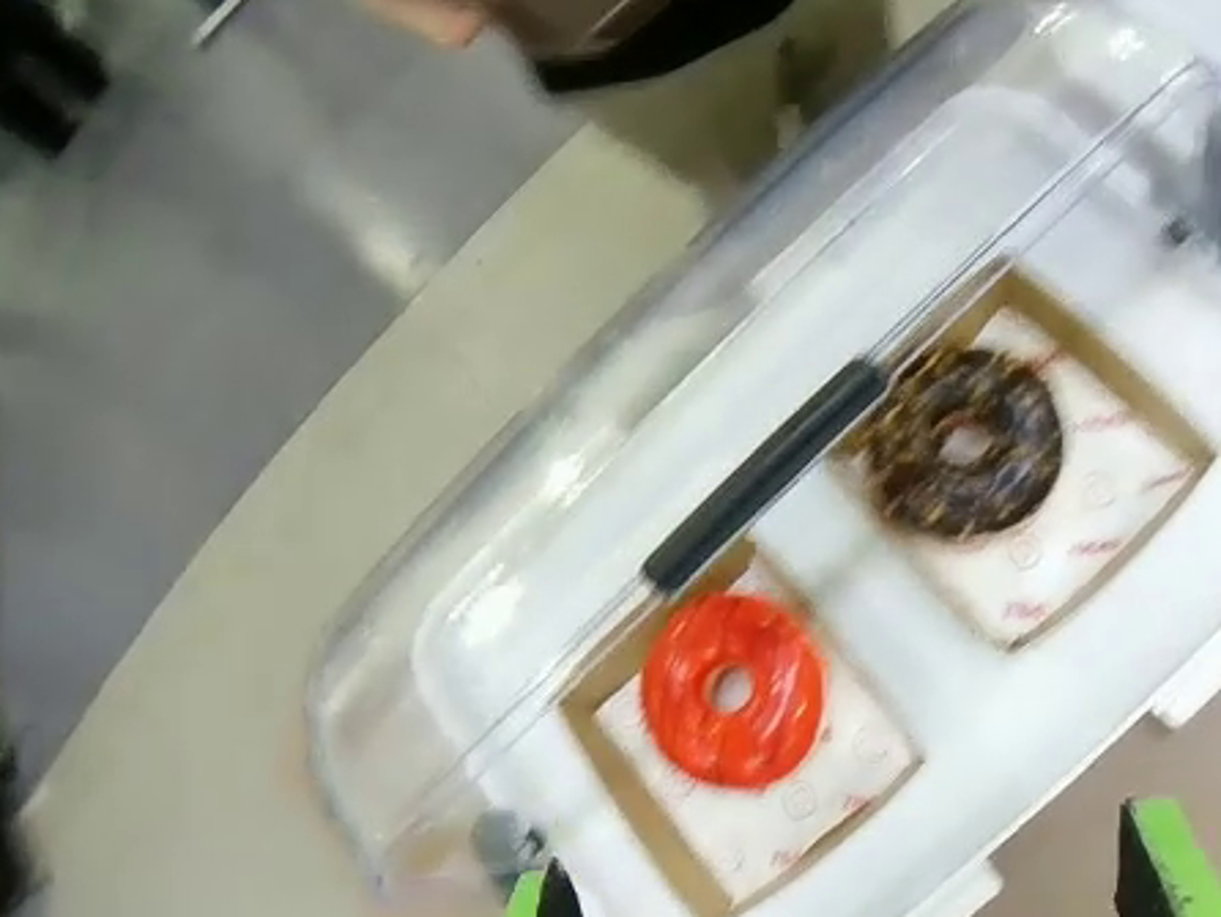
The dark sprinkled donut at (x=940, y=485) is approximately 90 millimeters in width.
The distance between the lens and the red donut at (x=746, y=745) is 441 millimeters.
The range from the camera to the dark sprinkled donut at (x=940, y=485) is 442 millimeters.
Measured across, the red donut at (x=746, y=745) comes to 85 millimeters.
